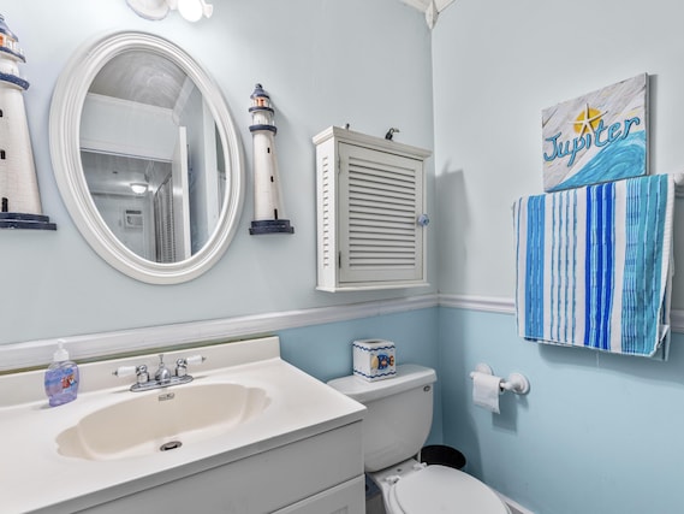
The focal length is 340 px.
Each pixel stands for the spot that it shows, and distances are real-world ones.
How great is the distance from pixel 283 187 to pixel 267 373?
2.10 ft

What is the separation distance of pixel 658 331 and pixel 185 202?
56.2 inches

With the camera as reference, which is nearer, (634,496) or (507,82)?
(634,496)

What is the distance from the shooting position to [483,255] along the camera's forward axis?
1.48m

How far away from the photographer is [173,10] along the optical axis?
1.07 meters

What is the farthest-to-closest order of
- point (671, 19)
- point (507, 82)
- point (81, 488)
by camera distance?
point (507, 82) > point (671, 19) > point (81, 488)

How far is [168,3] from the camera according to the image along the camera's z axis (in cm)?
103

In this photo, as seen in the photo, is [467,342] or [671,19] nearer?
[671,19]

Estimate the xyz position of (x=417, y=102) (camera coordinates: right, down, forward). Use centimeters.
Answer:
(36, -73, 163)

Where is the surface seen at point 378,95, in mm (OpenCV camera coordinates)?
(157, -702, 1500)

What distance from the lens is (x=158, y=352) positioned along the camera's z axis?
1024mm

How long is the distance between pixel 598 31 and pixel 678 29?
22cm

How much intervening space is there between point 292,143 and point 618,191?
1060mm

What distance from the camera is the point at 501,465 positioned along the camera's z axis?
1.42 m

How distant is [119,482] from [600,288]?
1.30 metres

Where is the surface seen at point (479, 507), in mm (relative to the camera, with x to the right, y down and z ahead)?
(415, 757, 1040)

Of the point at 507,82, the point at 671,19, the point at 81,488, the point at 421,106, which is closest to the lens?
the point at 81,488

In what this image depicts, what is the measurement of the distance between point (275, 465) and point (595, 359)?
1.09 metres

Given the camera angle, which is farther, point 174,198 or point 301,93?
point 301,93

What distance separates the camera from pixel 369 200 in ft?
4.34

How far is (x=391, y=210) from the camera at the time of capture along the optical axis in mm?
1385

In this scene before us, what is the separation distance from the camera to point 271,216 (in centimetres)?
117

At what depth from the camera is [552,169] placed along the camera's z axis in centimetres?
122
